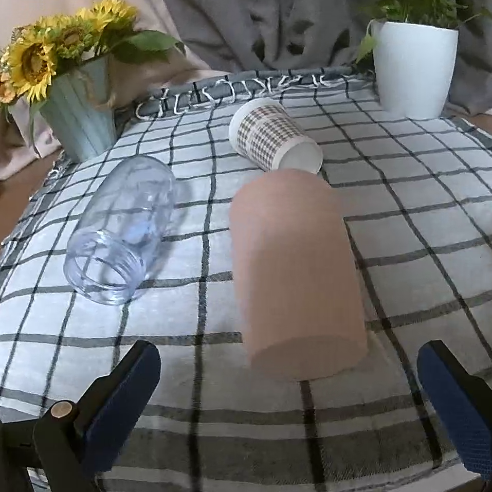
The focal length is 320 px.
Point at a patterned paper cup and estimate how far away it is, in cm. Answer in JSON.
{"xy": [274, 136], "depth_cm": 28.3}
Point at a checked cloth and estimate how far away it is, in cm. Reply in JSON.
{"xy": [447, 234], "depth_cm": 24.0}
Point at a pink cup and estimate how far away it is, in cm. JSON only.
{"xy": [295, 272], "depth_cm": 14.5}
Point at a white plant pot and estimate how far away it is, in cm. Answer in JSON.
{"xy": [413, 69], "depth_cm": 38.2}
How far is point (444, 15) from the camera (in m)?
0.331
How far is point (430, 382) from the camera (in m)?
0.093
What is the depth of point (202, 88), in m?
0.530
